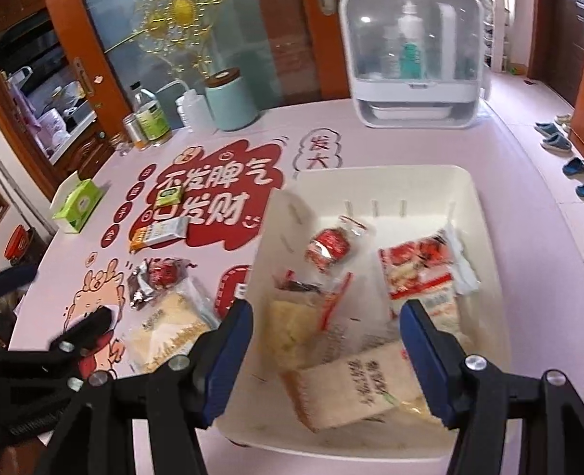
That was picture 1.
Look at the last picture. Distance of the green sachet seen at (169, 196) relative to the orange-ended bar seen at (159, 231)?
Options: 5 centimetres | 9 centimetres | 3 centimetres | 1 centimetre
9 centimetres
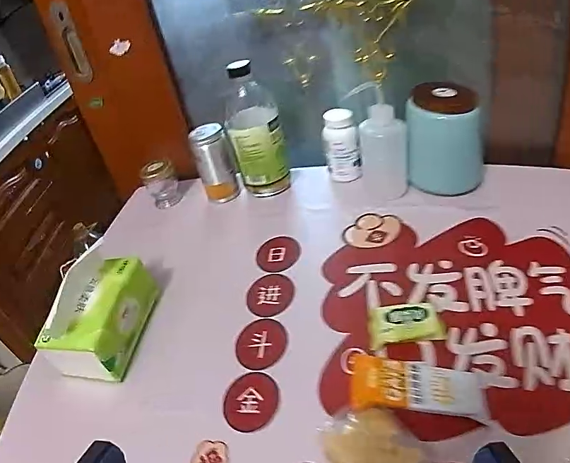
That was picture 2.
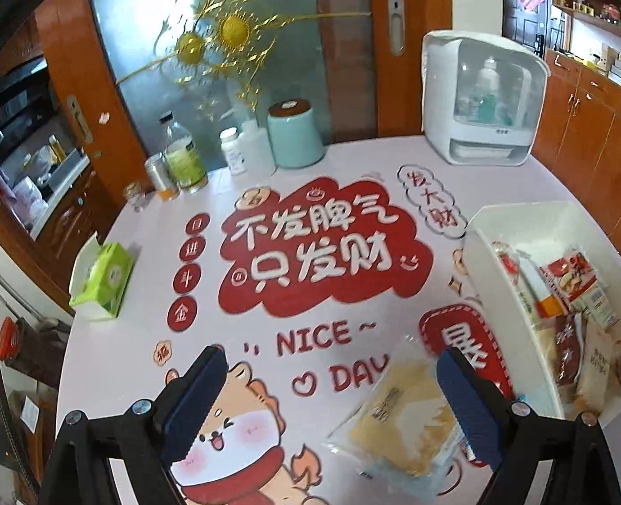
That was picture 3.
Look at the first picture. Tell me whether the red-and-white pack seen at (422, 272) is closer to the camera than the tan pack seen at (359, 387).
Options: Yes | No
No
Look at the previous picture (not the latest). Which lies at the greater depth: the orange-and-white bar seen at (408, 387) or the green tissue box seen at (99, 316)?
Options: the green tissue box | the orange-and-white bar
the green tissue box
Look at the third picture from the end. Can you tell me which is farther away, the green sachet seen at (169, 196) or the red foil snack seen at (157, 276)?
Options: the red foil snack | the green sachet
the green sachet
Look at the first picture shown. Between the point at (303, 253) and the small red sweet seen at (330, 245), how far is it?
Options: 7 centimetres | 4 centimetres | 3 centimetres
4 centimetres
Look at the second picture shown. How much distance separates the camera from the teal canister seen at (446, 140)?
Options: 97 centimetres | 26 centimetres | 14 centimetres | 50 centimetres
50 centimetres
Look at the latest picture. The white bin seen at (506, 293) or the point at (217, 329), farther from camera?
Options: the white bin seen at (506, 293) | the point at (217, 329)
the point at (217, 329)
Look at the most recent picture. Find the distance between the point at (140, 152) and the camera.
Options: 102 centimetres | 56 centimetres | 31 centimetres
56 centimetres
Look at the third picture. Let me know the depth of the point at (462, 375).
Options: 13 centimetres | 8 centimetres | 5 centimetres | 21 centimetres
8 centimetres
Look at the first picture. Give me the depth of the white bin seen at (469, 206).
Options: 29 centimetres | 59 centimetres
29 centimetres
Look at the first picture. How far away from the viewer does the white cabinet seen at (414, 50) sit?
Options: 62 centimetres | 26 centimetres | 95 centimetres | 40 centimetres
40 centimetres
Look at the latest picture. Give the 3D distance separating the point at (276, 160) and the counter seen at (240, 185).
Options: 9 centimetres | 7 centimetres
9 centimetres
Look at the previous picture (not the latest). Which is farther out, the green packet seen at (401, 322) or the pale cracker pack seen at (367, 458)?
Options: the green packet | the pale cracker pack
the green packet
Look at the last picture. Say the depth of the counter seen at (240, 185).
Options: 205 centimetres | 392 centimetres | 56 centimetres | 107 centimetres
56 centimetres
